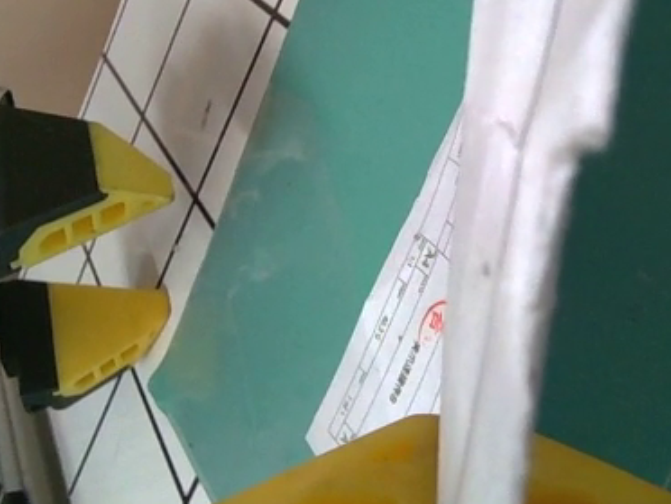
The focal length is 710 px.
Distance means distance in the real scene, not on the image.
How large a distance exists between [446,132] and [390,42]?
0.169 feet

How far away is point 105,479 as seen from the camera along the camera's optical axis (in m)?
0.41

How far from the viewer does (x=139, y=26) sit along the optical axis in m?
0.47

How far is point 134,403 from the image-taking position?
0.39m

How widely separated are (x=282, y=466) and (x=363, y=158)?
0.389 ft

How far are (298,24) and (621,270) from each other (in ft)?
0.65

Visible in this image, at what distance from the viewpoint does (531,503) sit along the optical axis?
2.73 inches

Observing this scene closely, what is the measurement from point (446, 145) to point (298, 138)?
3.53 inches

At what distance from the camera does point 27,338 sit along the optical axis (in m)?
0.36

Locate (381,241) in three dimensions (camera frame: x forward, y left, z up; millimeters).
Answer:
(248, -16, 4)

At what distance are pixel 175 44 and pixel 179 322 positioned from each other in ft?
0.54

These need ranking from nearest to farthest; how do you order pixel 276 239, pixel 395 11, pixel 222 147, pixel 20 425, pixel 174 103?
pixel 395 11 < pixel 276 239 < pixel 222 147 < pixel 174 103 < pixel 20 425

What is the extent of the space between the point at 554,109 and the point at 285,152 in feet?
0.83

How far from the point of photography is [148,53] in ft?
1.47

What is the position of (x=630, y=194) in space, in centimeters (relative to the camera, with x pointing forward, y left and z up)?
(17.1, -7.4, 1.4)

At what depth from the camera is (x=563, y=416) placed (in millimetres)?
181

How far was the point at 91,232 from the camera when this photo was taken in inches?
10.92

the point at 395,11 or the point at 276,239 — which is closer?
the point at 395,11

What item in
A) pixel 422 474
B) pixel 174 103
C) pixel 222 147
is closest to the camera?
pixel 422 474

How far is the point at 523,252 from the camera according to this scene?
0.197 ft

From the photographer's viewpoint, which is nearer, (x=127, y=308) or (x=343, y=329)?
(x=343, y=329)

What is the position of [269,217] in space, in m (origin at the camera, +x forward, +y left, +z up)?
(0.310, 0.027, 0.015)

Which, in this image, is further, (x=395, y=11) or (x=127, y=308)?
(x=127, y=308)
